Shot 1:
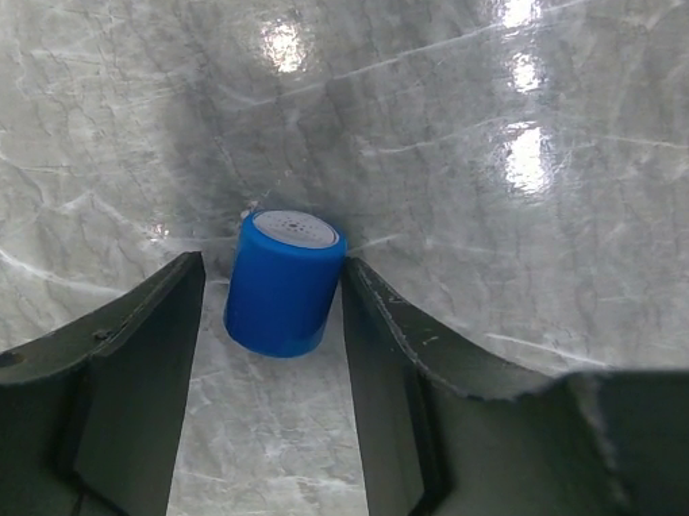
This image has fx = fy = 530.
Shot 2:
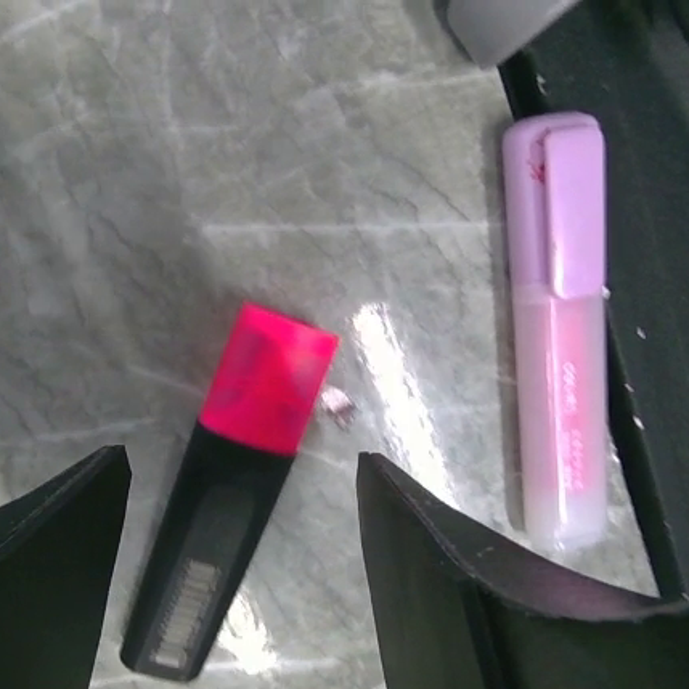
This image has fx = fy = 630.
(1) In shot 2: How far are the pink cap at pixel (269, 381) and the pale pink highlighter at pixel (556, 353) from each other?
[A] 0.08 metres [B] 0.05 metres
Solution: A
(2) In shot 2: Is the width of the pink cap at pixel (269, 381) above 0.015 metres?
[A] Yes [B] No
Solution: A
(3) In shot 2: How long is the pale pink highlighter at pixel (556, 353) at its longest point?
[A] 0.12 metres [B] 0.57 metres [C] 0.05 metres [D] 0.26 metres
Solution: A
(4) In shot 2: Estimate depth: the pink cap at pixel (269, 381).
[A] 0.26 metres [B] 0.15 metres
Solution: B
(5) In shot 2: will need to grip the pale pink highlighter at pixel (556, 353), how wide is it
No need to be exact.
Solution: 0.02 metres.
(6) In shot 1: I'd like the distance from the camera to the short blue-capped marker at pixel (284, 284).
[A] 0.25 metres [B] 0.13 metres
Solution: B
